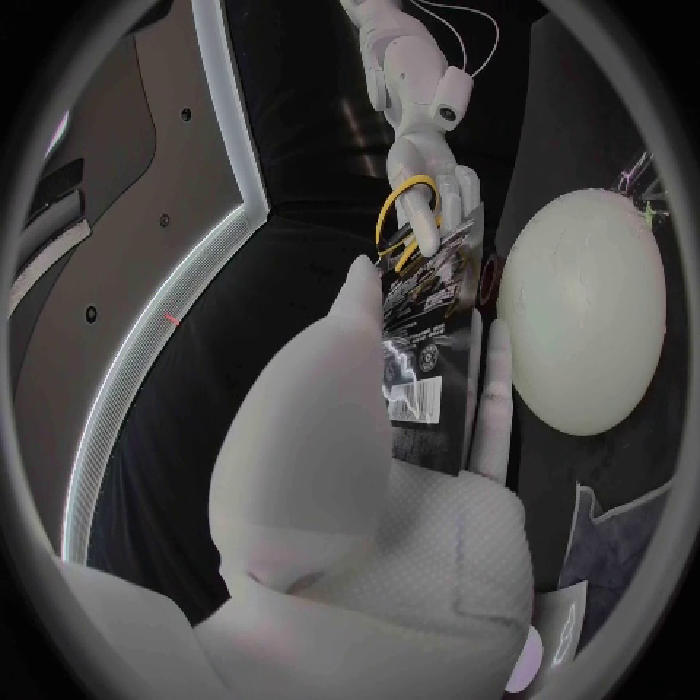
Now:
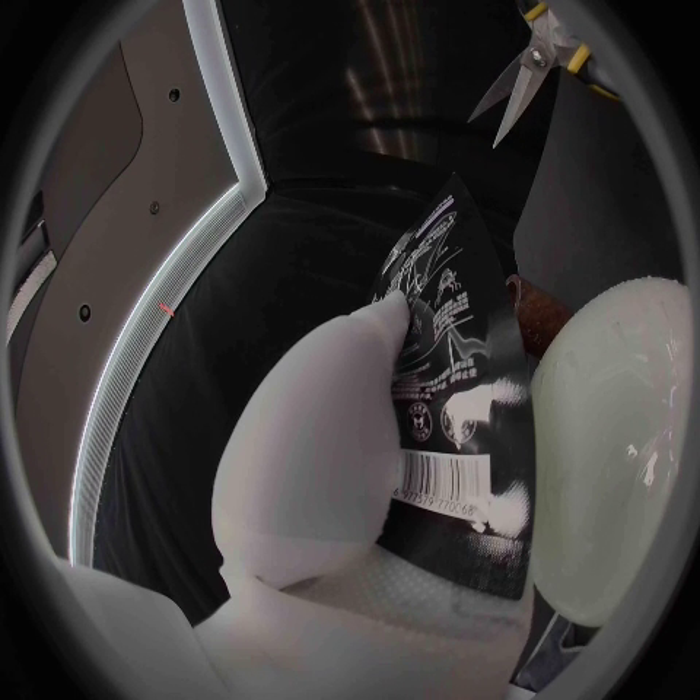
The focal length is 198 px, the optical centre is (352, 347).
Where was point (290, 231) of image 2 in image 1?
[293, 248]
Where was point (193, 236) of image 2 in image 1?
[199, 252]
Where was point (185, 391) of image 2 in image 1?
[191, 395]
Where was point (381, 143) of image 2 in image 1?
[372, 167]
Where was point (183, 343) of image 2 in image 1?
[188, 351]
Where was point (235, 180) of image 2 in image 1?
[240, 201]
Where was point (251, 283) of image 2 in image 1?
[257, 294]
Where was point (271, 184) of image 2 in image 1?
[273, 207]
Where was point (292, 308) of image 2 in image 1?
[297, 314]
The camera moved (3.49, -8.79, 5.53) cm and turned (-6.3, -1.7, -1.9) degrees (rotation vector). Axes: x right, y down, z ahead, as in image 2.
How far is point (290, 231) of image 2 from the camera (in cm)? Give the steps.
Same point in image 1: (293, 248)
Lens distortion: too large to triangulate
Estimated depth ≈ 98.8 cm
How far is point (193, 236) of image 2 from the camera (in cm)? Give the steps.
Same point in image 1: (199, 252)
Lens distortion: too large to triangulate
Estimated depth ≈ 89.2 cm
